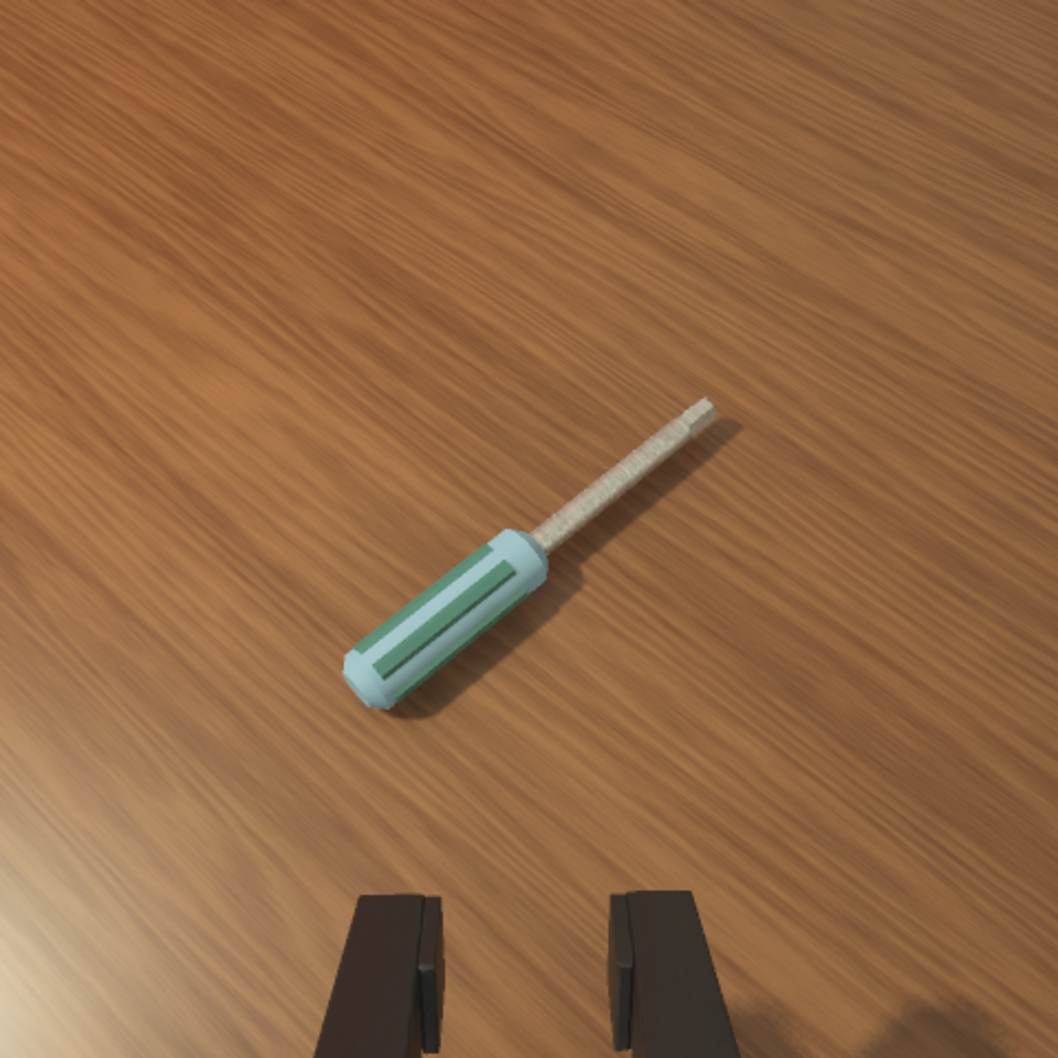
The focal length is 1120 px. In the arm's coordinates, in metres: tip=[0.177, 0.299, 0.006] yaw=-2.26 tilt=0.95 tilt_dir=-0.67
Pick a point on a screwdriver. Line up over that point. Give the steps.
Screwdriver: at (494, 580)
Where the gripper would land if lowered straight down: (533, 999)
Gap right in the image ~ -0.008 m
Gap up in the image ~ 0.087 m
Image right, in the arm's axes = (cos(yaw), sin(yaw)) = (cos(-2.26), sin(-2.26)) = (-0.636, -0.772)
Image up, in the arm's axes = (-sin(yaw), cos(yaw)) = (0.772, -0.636)
Move = gap right * image right + gap up * image up = -0.008 * (-0.636, -0.772) + 0.087 * (0.772, -0.636) = (0.072, -0.049) m
Goal = tip + move = (0.177, 0.299) + (0.072, -0.049) = (0.249, 0.250) m
Length of the move = sqrt(0.072**2 + (-0.049)**2) = 0.087 m
Already lined up (within 0.02 m)? 0.087 >= 0.02, so no
